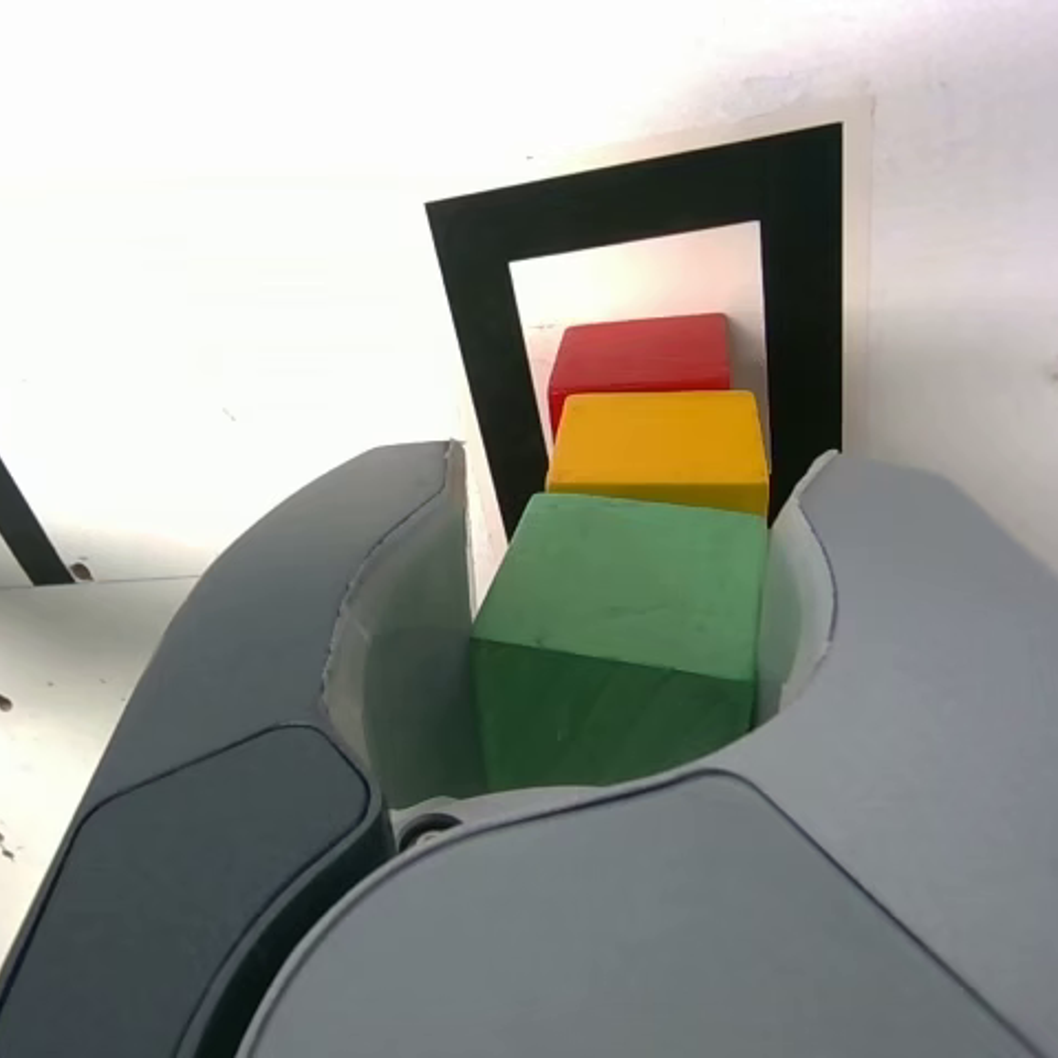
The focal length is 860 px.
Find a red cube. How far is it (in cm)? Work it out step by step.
Position in the image: (668, 353)
Edge pixels: (548, 384), (725, 337)
Size in the image = √((725 − 548)² + (384 − 337)²) = 183 px
Actual size ≈ 4.4 cm
Depth = focal length × actual size ÷ size in the image = 860 × 4.4 ÷ 183 = 20.7 cm
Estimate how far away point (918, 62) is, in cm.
17.8
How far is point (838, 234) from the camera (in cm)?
20.0
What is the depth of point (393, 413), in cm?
25.2
